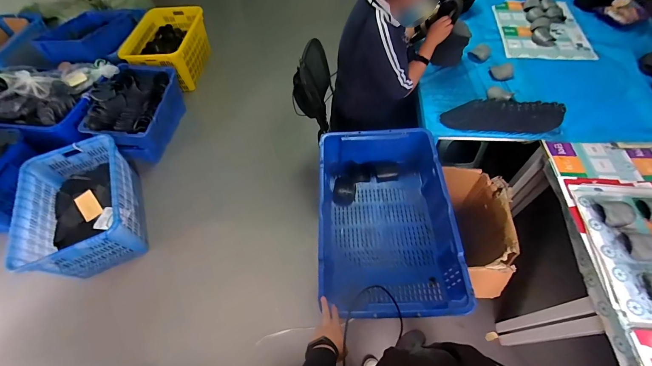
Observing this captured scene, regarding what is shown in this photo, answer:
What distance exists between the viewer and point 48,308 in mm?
1606

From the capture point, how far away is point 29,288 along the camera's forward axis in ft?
5.315

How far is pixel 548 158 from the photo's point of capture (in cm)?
104.1

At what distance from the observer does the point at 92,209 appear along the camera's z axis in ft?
5.631

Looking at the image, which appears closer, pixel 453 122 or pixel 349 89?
pixel 453 122

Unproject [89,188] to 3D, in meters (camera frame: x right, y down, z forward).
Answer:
(-1.513, 0.034, 1.820)

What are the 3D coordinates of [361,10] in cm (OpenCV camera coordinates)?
(15.2, -73.8, 121.7)

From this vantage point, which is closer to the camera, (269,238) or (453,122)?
(453,122)

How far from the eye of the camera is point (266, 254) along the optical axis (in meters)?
2.178

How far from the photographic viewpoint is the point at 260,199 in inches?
89.64

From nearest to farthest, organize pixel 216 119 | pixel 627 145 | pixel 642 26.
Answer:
1. pixel 627 145
2. pixel 642 26
3. pixel 216 119

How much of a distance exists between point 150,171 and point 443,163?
6.715 ft

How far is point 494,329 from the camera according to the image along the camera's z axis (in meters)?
1.441

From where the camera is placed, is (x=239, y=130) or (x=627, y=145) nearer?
(x=627, y=145)

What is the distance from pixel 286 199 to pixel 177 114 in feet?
3.664

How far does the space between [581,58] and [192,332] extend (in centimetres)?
269.7

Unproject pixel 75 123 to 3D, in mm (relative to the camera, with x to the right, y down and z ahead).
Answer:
(-1701, -403, 1929)

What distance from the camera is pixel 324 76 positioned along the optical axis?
1.647 metres

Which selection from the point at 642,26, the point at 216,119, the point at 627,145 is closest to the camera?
the point at 627,145

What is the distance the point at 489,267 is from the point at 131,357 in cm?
187.6

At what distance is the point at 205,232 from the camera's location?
6.855 feet

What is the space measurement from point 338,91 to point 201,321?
1.673 meters

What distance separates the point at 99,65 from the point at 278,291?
2.142 metres
